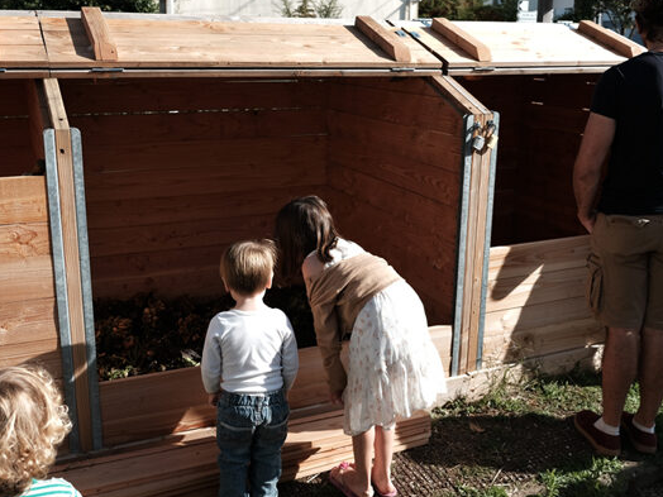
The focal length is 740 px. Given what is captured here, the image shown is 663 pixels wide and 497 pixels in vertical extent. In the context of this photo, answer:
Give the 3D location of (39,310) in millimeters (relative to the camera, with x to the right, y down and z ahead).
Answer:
(-1249, 266, 3174)

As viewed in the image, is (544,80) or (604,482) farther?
(544,80)

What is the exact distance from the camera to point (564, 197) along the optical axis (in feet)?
18.6

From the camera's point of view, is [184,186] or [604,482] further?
[184,186]

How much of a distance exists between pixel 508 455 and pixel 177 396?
5.50ft

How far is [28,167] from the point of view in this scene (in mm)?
4954

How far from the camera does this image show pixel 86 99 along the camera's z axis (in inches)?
196

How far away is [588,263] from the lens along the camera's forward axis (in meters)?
3.67

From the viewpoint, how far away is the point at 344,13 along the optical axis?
2436cm

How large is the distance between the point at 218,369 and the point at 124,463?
729 mm

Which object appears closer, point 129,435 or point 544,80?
point 129,435

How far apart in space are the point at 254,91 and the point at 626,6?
22703mm

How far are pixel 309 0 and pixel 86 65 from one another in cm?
2150

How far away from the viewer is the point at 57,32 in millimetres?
3486

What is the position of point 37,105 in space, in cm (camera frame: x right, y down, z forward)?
(-129, -63, 325)

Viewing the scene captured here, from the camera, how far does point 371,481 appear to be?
3405 mm

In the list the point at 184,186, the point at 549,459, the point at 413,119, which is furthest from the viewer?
the point at 184,186

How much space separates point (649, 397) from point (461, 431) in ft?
3.16

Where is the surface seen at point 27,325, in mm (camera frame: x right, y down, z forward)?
(-1302, 330, 3171)

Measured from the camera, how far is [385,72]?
385cm

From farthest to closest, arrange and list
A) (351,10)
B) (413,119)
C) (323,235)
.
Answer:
(351,10) → (413,119) → (323,235)

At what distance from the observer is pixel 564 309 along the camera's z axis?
14.7 feet

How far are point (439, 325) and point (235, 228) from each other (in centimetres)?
203
